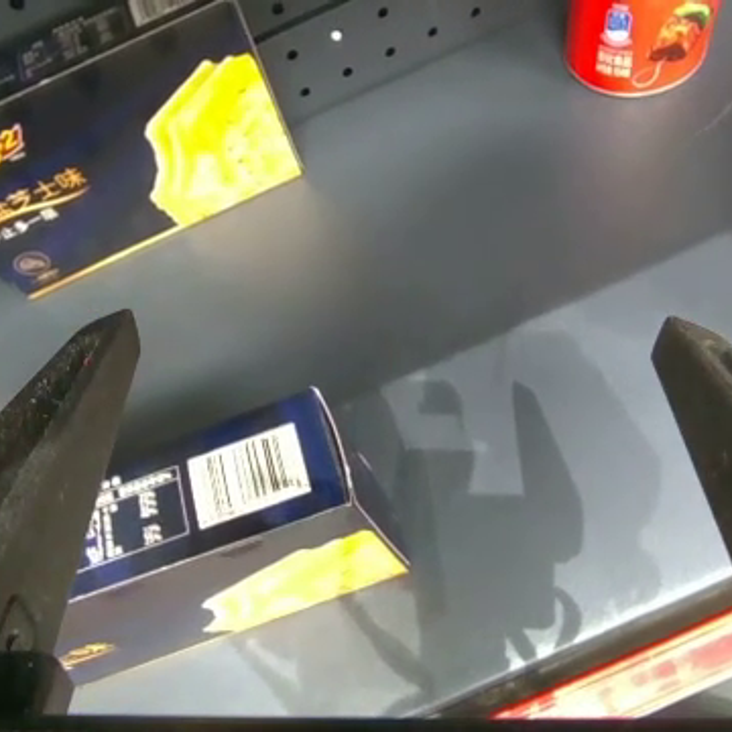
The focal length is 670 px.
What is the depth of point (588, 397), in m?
0.267
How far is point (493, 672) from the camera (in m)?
0.232
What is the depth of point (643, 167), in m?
0.305
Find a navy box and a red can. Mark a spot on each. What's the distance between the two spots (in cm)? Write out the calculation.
Navy box: pixel (96, 133), depth ≈ 28.3 cm
Red can: pixel (639, 39), depth ≈ 28.9 cm
Difference across the image ≈ 23.8 cm
Depth difference = 28.9 − 28.3 = 0.6 cm
Straight-line distance = √(difference across the image² + depth difference²) = √(23.8² + 0.6²) = 23.8 cm
